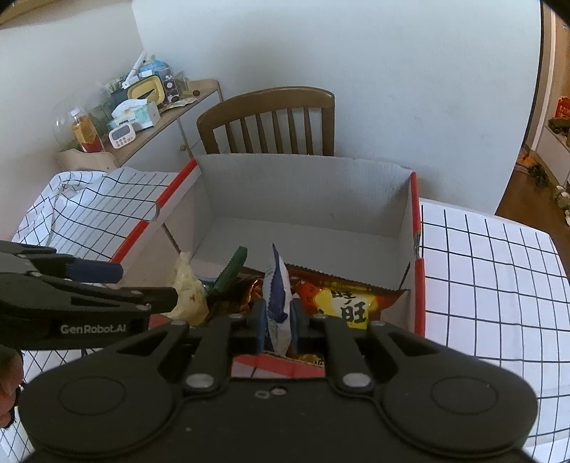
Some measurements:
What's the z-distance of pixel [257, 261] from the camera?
about 33.9 centimetres

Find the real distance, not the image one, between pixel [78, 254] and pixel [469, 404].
about 56.8 centimetres

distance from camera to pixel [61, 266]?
about 14.7 centimetres

